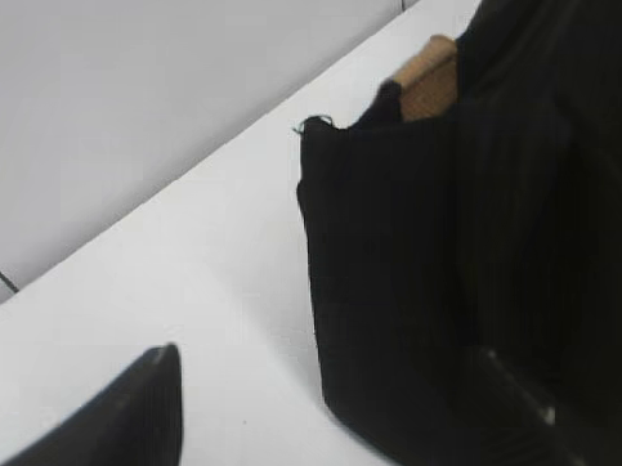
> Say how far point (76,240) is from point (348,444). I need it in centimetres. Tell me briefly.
approx 25.2 cm
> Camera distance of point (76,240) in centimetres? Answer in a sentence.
It's about 45.0 cm away.
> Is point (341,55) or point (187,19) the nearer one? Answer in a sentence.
Point (187,19) is nearer.
